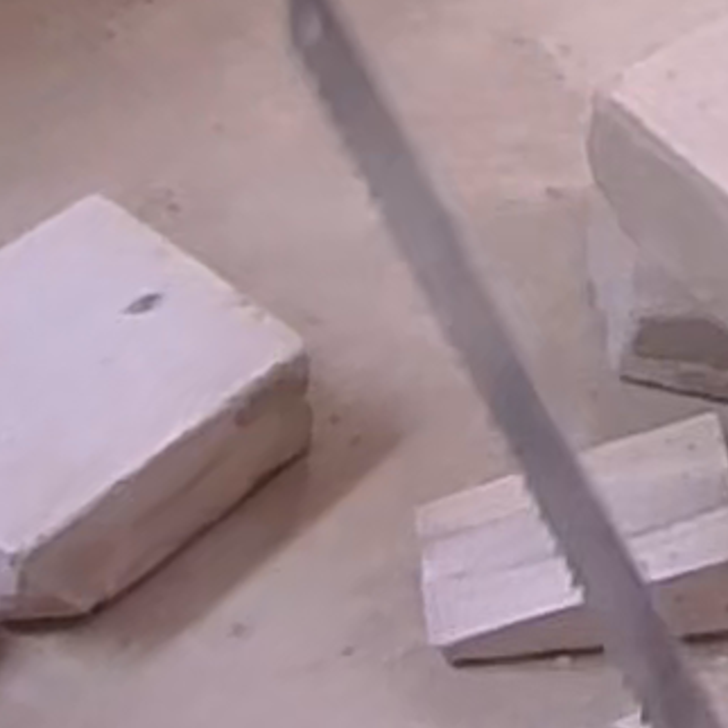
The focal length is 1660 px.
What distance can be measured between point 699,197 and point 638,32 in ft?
1.36

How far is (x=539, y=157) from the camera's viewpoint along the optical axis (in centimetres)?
127.0

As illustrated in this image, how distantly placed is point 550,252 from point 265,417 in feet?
0.92

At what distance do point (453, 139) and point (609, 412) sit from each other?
0.27 m

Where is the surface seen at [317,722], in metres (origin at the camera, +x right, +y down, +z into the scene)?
(-0.027, 0.208, 0.967)

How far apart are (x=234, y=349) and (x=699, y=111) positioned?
316 millimetres

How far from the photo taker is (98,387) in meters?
1.00

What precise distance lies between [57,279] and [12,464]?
0.13 meters

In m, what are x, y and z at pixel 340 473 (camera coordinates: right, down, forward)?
(-0.015, 0.072, 1.088)

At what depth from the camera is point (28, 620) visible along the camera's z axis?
3.241 ft

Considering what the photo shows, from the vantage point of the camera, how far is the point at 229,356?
101.9 cm

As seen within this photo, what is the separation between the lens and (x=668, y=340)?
3.537ft

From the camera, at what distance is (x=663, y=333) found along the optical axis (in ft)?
3.53

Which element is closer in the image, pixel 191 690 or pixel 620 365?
pixel 191 690

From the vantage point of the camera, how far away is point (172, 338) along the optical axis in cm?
102.0

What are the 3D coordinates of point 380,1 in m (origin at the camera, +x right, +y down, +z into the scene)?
(0.015, -0.291, 1.349)

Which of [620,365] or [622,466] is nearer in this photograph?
[622,466]

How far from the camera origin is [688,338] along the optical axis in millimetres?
1069

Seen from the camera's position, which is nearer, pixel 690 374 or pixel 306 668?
pixel 306 668

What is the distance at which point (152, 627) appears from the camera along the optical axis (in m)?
1.01

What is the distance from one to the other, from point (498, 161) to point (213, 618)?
0.44m
